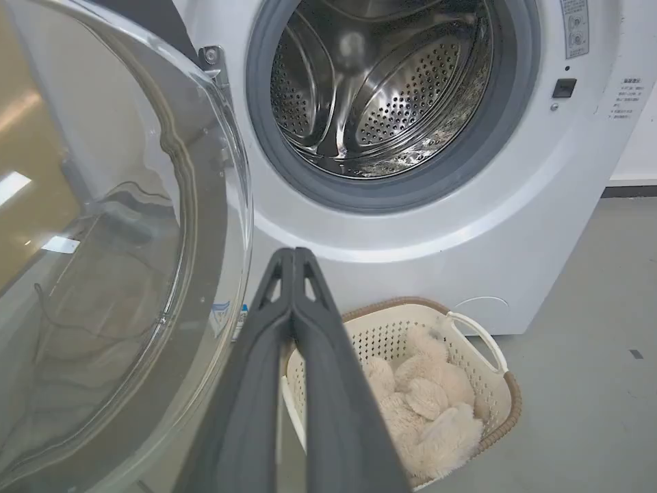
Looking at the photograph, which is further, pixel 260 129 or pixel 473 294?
pixel 473 294

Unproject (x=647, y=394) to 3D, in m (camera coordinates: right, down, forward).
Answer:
(0.568, 0.263, 0.610)

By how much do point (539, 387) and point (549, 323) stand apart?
0.17m

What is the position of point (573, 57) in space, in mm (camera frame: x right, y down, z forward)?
(279, -215, 382)

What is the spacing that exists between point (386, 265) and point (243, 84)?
0.34 m

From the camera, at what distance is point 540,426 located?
0.57m

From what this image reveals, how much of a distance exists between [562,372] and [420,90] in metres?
0.64

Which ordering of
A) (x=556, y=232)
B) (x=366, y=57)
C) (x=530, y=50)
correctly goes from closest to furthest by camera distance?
(x=530, y=50)
(x=556, y=232)
(x=366, y=57)

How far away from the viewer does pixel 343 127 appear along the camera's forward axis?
0.80 meters

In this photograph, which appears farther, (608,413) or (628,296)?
(628,296)

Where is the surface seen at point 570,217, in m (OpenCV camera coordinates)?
(0.350, -0.042, 0.502)

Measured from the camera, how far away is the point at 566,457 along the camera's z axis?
53.4 centimetres

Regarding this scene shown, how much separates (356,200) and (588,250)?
770 mm

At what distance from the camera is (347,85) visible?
740mm

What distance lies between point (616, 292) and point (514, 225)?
50.8cm

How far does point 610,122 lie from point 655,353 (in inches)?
21.09

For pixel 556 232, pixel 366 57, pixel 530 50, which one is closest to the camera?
pixel 530 50

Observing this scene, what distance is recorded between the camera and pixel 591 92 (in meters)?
0.40

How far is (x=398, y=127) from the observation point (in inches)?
31.66

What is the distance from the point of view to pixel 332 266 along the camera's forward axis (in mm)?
541

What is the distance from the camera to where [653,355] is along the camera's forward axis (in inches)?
26.29

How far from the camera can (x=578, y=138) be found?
43.0cm
